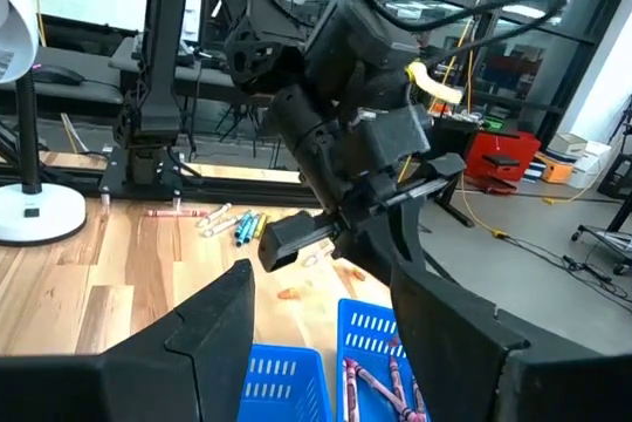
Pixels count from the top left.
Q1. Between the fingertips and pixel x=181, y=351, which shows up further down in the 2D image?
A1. In the 2D image, pixel x=181, y=351 appears further down.

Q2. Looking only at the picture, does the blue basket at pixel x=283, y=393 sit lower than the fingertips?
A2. Yes.

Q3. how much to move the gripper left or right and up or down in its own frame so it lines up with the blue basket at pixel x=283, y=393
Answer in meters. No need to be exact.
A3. It's 0.02m left and 0.21m down.

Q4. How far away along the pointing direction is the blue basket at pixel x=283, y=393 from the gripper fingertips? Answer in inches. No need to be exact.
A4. Around 6in to go.

